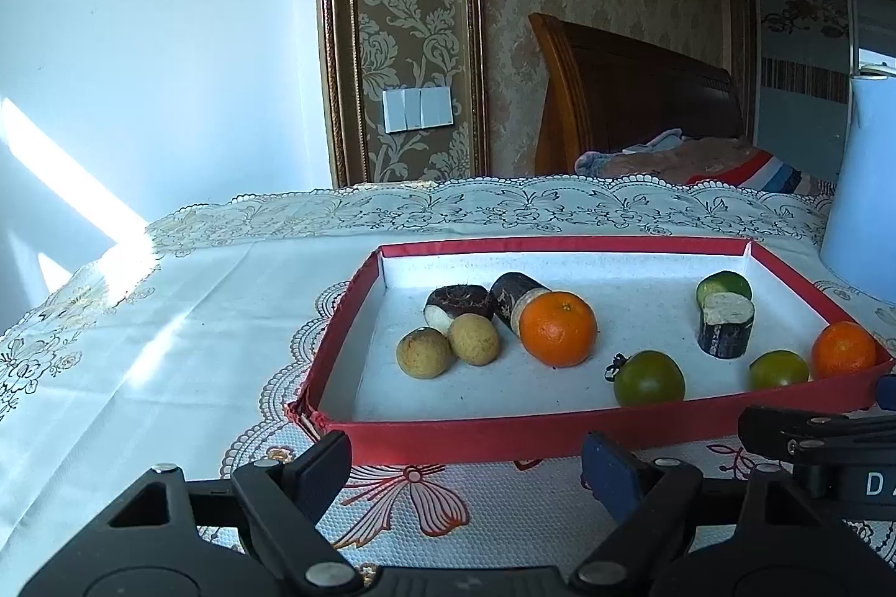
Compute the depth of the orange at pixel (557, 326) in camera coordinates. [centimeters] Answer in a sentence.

The estimated depth of the orange at pixel (557, 326) from the camera is 24.4 cm.

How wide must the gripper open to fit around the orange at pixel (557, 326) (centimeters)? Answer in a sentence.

A gripper closing on the orange at pixel (557, 326) needs an opening of about 4.3 cm.

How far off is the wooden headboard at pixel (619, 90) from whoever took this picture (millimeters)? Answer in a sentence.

From the viewpoint of this photo, the wooden headboard at pixel (619, 90) is 1268 mm away.

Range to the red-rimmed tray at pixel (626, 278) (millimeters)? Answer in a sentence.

In camera coordinates, the red-rimmed tray at pixel (626, 278) has a depth of 347 mm.

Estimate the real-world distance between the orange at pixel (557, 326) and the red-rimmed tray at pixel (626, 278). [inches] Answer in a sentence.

Going straight from the orange at pixel (557, 326) to the red-rimmed tray at pixel (626, 278) covers 5.2 in.

